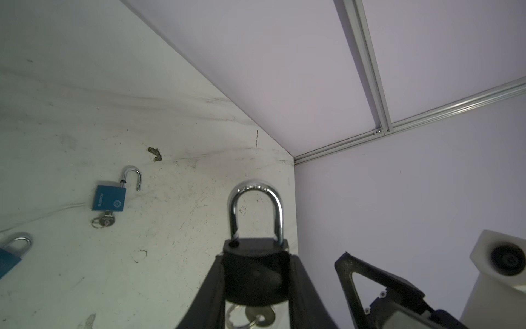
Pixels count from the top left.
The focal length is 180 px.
[request] Which way should the blue padlock at pixel column 110, row 195 be pushed to move it toward the nearest side edge of the photo, left or right?
[a] left
[b] right
[reply] [a] left
[request] Pulled directly away from the camera, would the blue padlock at pixel column 110, row 195 lead the way ahead of the small black padlock at pixel column 256, row 259?
[a] no
[b] yes
[reply] [b] yes
[request] Approaching the blue padlock at pixel column 110, row 195 to sweep it over to the small black padlock at pixel column 256, row 259: come at it from the right or left, in camera terms?
[a] left
[b] right
[reply] [a] left
[request] Consider two claims. First: the blue padlock at pixel column 110, row 195 is farther from the lens than the small black padlock at pixel column 256, row 259. Second: the small black padlock at pixel column 256, row 259 is farther from the lens than the blue padlock at pixel column 110, row 195. Which one is correct, the first claim or the second claim?
[a] the first claim
[b] the second claim
[reply] [a] the first claim
